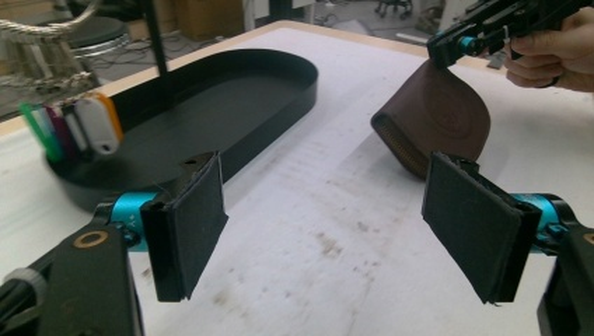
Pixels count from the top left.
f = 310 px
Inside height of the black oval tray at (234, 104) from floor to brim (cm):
2.8
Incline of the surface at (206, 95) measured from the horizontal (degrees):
2
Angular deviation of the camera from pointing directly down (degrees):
50
